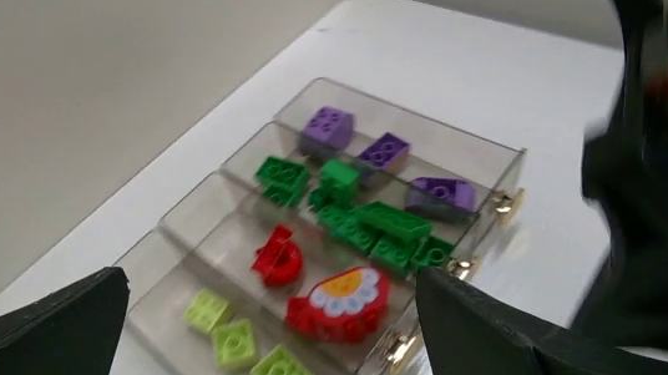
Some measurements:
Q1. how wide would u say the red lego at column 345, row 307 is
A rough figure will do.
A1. ~50 millimeters

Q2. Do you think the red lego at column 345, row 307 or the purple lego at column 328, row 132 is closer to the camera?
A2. The red lego

